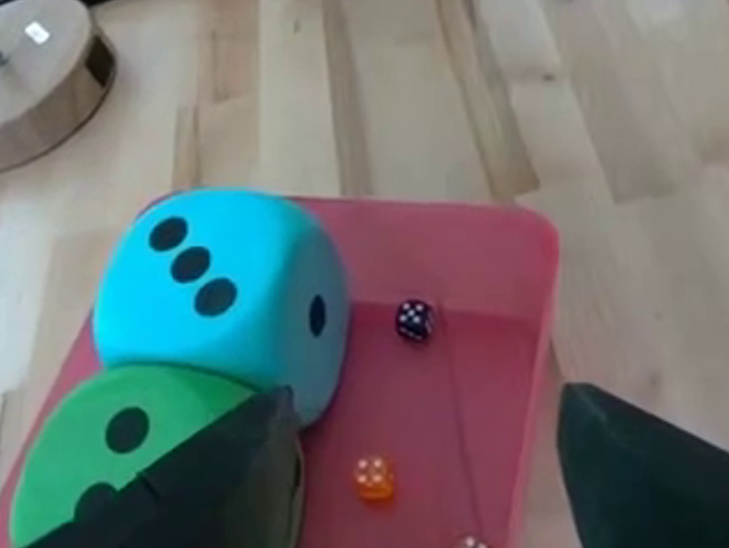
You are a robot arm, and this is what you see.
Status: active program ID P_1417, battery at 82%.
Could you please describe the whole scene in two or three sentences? A pink container sits on a light wooden surface, holding two big dice, one bright blue and one green, along with some much smaller dice. Dark gripper fingers reach in from the lower part of the view. A round, silvery object is partly visible in the upper left corner.
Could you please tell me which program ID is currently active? The active program ID is P_1417.
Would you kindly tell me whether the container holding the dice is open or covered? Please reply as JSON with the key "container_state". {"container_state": "open"}
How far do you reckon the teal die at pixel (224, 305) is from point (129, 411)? 1.9 inches
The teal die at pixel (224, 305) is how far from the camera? 10.7 inches
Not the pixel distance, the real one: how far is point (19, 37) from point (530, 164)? 14.3 inches
